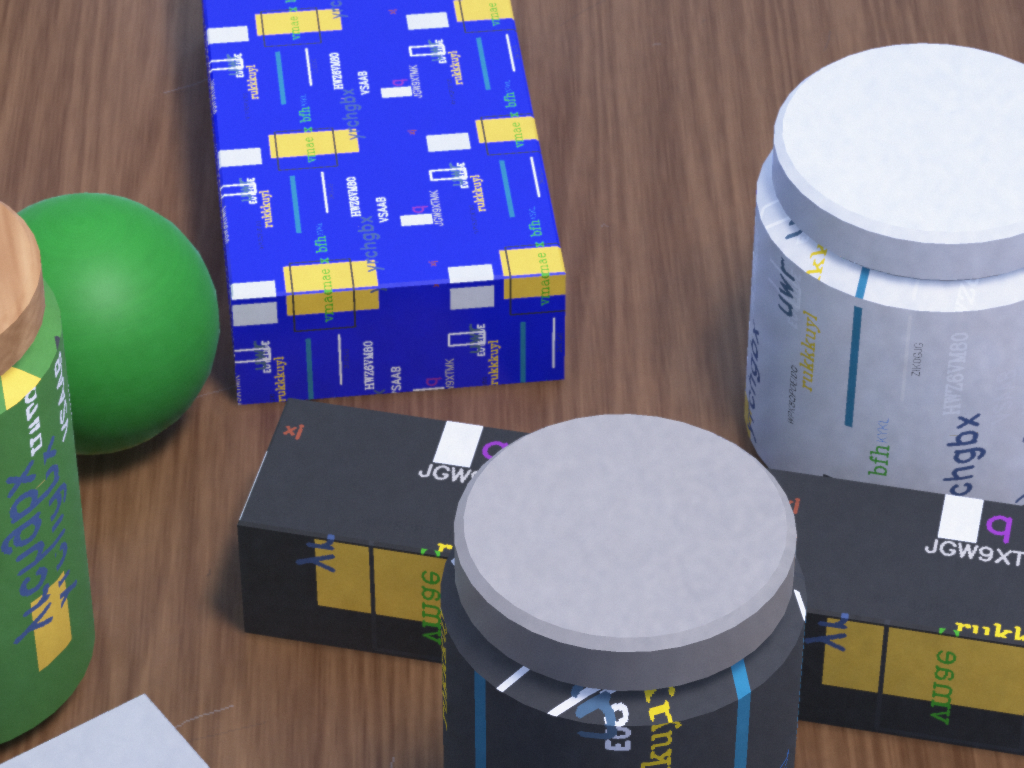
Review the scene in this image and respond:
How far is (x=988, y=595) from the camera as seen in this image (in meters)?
0.837

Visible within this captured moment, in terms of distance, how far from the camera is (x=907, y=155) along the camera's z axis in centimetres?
86.5

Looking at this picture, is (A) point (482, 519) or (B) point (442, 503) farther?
(B) point (442, 503)

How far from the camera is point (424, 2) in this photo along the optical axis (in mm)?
1015

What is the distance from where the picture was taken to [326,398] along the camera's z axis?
946 mm

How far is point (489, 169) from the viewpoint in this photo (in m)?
0.958

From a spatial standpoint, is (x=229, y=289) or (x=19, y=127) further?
(x=19, y=127)

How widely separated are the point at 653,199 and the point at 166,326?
175mm

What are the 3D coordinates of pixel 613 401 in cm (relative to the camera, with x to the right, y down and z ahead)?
(2.7, 0.5, 94.5)

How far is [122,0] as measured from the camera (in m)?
1.081

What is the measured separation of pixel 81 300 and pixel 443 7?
0.178 m

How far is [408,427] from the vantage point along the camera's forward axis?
88.0 cm

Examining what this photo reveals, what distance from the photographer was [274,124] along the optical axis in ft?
3.190

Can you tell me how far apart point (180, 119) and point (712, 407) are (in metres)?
0.194

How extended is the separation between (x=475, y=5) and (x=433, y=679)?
23.0 centimetres

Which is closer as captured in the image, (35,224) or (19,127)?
(35,224)

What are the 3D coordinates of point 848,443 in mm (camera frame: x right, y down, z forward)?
(83, 15, 887)
